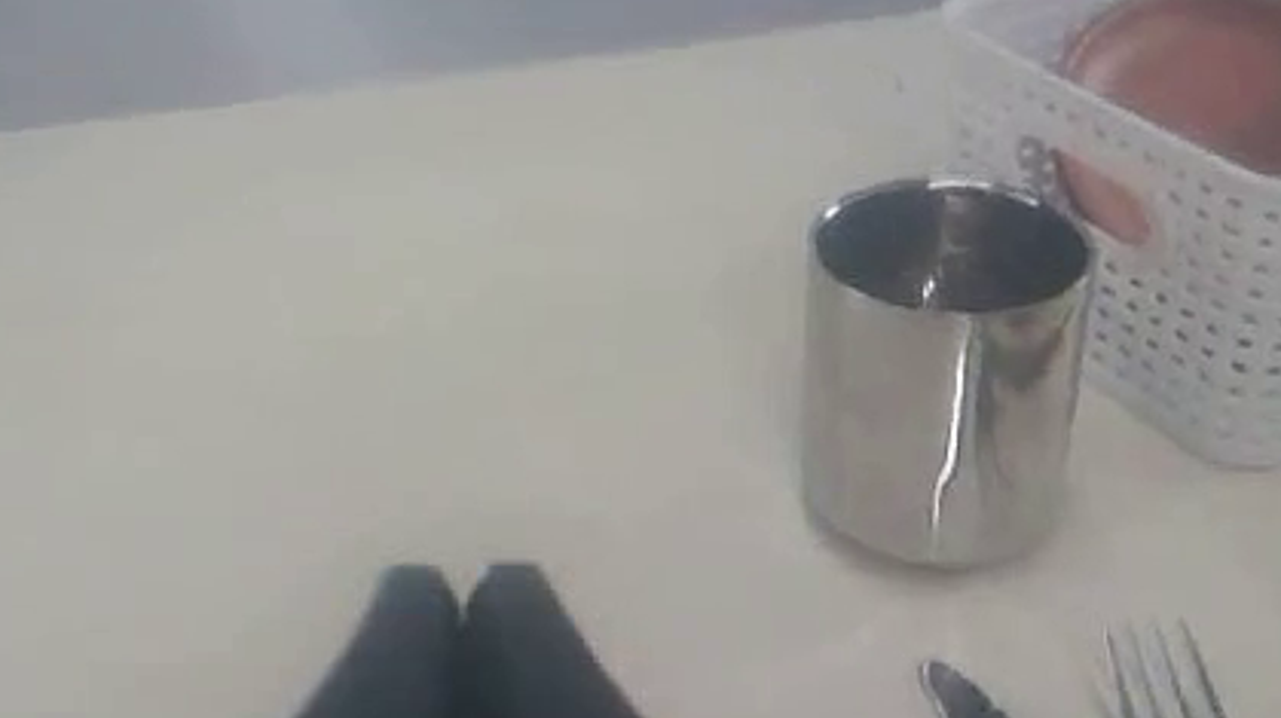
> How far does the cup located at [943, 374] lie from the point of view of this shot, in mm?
341 mm
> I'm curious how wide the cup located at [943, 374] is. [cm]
6.4 cm
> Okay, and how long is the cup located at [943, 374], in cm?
9.8 cm
